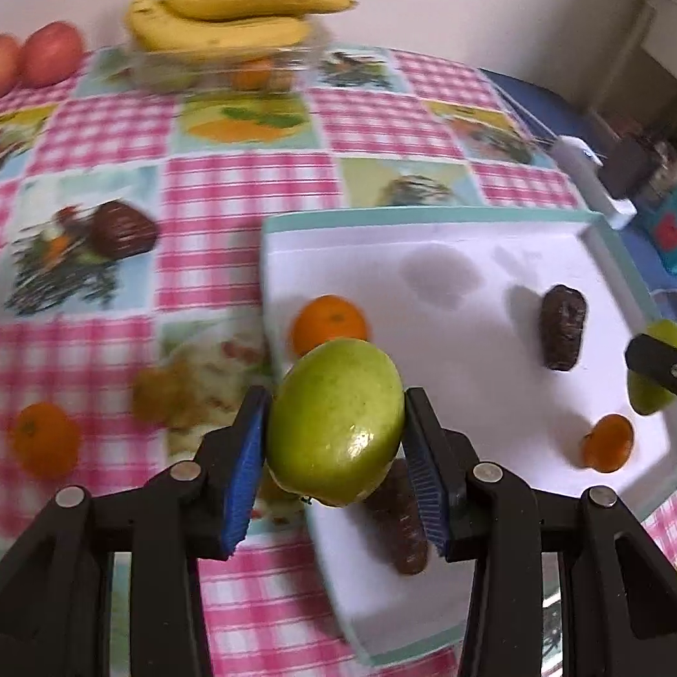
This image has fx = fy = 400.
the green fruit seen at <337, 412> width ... 3.5 cm
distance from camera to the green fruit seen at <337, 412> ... 9.3 cm
